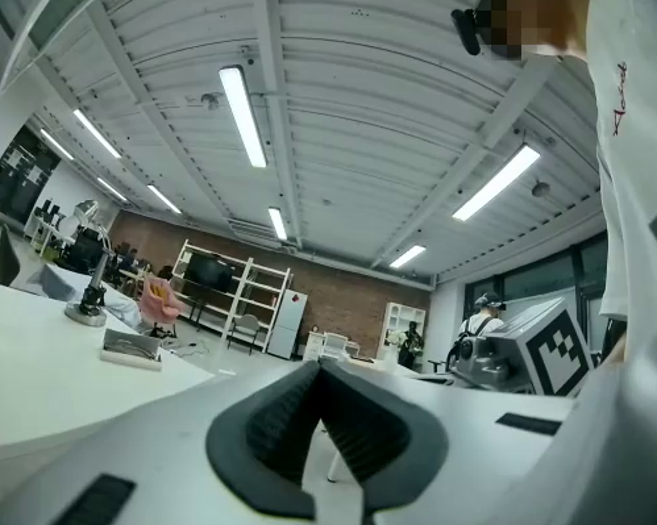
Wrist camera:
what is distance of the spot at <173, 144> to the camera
2.3 m.
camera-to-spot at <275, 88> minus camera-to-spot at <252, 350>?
-2.4 m.
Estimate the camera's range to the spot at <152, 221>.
4.5 m.
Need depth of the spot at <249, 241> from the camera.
4.8 m.
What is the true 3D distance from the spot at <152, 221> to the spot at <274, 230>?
3.9 m.
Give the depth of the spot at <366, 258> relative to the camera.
4.7 m.
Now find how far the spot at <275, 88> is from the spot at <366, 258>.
3.9 m.
